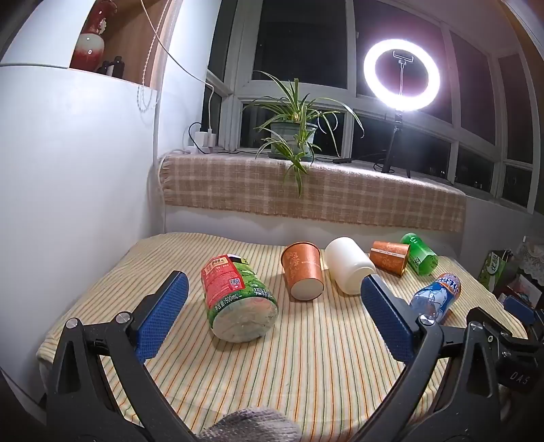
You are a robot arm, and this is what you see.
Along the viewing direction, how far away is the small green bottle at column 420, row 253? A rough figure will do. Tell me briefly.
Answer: Roughly 38cm from the viewpoint.
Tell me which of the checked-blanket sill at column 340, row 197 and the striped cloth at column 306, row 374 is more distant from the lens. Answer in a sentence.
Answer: The checked-blanket sill sits farther back.
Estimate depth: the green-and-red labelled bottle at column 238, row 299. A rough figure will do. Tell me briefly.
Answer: Looks like 20cm.
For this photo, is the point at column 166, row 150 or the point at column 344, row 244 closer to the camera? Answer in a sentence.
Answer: The nearer one is the point at column 344, row 244.
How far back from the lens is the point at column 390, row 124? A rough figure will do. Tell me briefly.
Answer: Approximately 111cm.
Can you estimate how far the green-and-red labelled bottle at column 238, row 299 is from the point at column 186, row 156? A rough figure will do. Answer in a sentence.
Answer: The distance is about 45cm.
